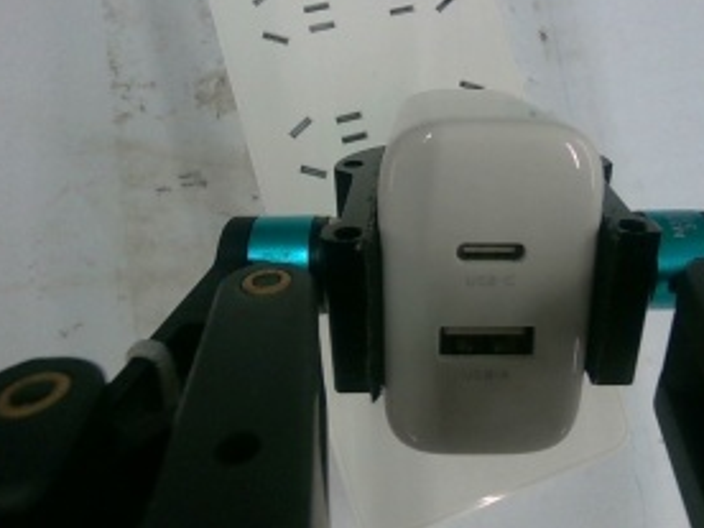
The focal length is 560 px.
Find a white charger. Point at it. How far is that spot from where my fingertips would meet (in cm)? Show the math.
Where the fingertips would meet: at (466, 256), depth ≈ 11.2 cm
White charger: at (493, 172), depth ≈ 8.6 cm
Forward = object depth - fingertip depth = 8.6 - 11.2 = -2.6 cm
Right of the fingertips ≈ 0.2 cm
Down from the fingertips ≈ -1.5 cm
Total distance = √(forward² + right² + down²) = √((-2.6)² + 0.2² + (-1.5)²) = 3.0 cm
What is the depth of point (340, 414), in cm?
15.3
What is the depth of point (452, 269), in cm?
9.0
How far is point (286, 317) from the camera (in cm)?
7.0
